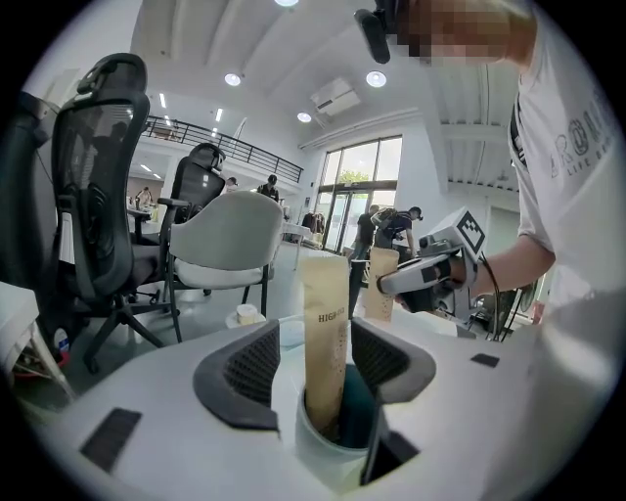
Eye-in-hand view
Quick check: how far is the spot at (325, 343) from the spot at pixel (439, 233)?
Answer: In the real scene, the spot at (325, 343) and the spot at pixel (439, 233) are separated by 25.3 centimetres, point to point.
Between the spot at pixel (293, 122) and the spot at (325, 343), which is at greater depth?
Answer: Of the spot at pixel (293, 122) and the spot at (325, 343), the more remote from the camera is the spot at pixel (293, 122).
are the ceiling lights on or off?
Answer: they're on
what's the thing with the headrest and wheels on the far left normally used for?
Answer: it's an office chair, used for sitting at a desk.
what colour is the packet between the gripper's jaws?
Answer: tan or light brown
